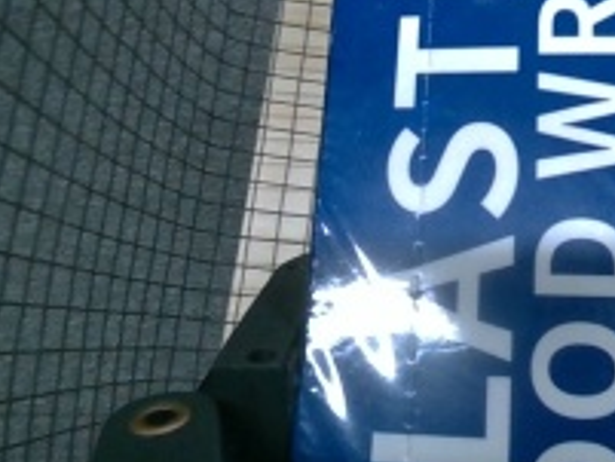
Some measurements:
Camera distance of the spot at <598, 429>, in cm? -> 6 cm
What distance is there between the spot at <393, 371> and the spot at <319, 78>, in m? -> 0.30 m
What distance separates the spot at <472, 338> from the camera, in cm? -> 7 cm
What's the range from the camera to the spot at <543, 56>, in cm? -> 7 cm
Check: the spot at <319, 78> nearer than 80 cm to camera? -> Yes
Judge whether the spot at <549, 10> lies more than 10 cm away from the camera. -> No
